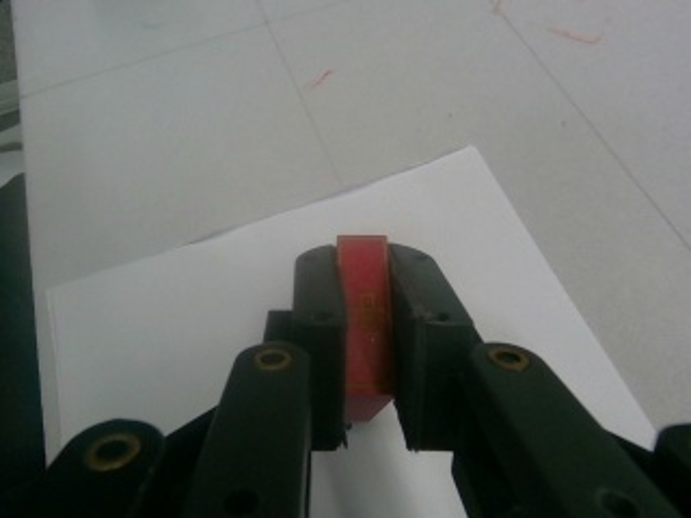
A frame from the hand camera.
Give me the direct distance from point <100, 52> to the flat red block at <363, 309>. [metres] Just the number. 0.173
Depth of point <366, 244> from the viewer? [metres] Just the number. 0.105
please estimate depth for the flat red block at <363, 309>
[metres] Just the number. 0.096
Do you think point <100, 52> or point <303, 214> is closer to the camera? point <303, 214>
